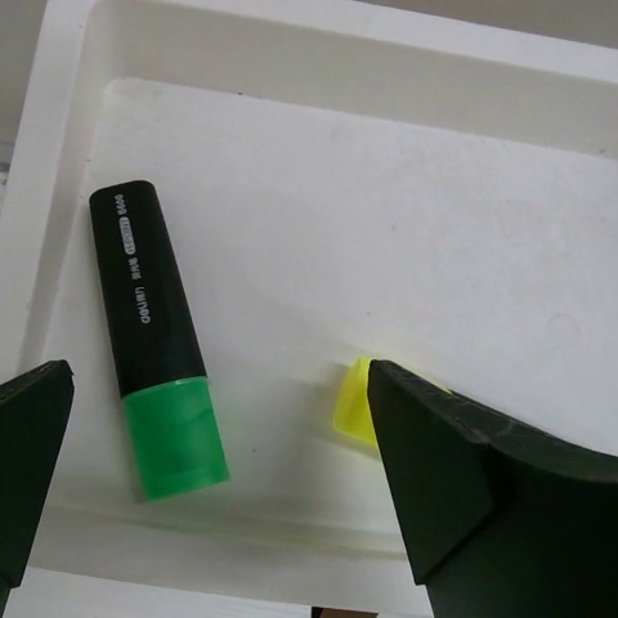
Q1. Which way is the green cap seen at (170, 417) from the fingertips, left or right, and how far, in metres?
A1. 0.013m to the left

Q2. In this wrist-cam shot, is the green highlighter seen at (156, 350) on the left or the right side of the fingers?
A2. left

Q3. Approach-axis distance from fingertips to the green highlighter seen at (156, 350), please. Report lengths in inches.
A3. 0.2in

